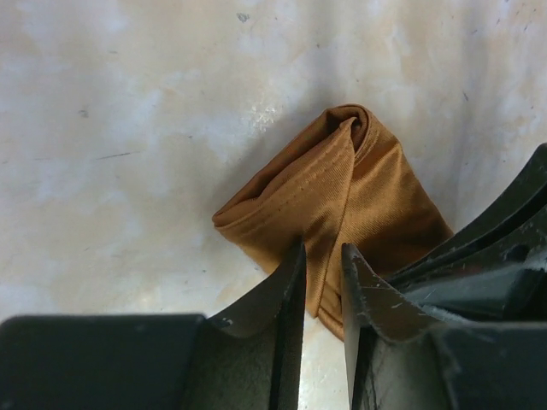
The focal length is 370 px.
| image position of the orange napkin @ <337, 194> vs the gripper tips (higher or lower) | Higher. |
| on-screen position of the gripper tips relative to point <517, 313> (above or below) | Above. |
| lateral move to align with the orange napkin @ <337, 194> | Right 0.5 cm. |
